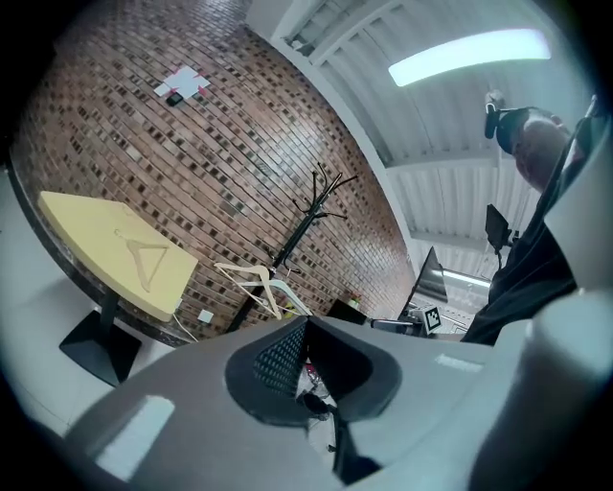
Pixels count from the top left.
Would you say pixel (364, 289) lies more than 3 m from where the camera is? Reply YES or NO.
NO
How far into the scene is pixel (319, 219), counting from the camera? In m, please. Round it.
1.2 m
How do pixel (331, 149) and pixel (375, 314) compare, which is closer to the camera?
Pixel (331, 149)
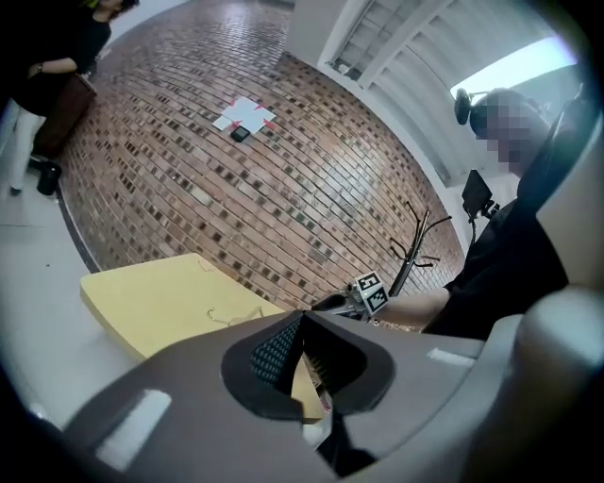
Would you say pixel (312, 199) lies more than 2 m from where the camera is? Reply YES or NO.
NO
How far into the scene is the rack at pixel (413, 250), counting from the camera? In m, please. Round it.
0.7 m
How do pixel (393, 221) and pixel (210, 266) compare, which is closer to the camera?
Pixel (210, 266)
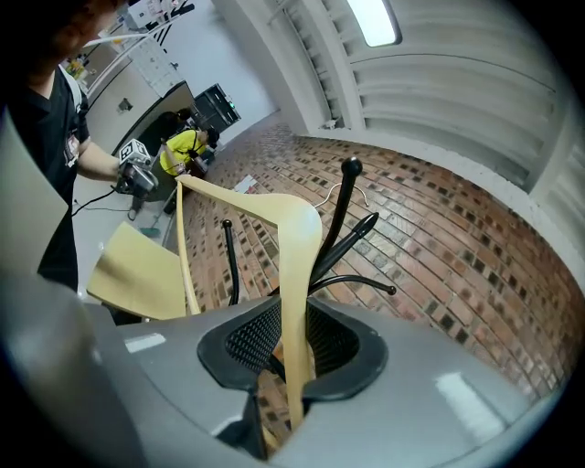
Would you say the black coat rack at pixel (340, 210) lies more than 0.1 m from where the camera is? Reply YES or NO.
YES
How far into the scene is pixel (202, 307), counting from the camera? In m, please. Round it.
0.7 m
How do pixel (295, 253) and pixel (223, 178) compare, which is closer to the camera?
Pixel (295, 253)
